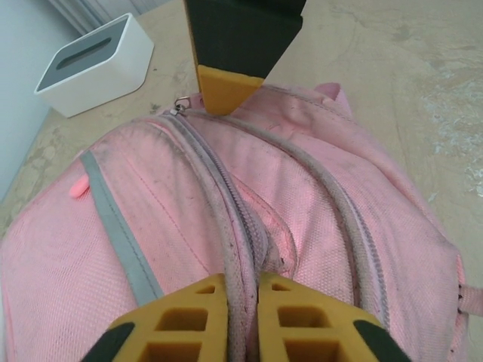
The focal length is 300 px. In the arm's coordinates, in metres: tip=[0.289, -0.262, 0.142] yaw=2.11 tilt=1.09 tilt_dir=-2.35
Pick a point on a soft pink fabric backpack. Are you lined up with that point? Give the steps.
Soft pink fabric backpack: pixel (186, 195)
Going straight down, the gripper lands at: (240, 286)
Offset right in the image ≈ -0.029 m
Offset up in the image ≈ 0.043 m
Image right, in the arm's axes = (cos(yaw), sin(yaw)) = (cos(2.11), sin(2.11)) = (-0.513, 0.858)
Image up, in the arm's axes = (-sin(yaw), cos(yaw)) = (-0.858, -0.513)
Move = offset right × image right + offset up × image up = -0.029 × (-0.513, 0.858) + 0.043 × (-0.858, -0.513) = (-0.022, -0.047) m
Goal = tip + move = (0.289, -0.262) + (-0.022, -0.047) = (0.267, -0.309) m
Distance to move = √((-0.022)² + (-0.047)²) = 0.052 m
Lined up (within 0.02 m)? 0.052 ≥ 0.02, so no
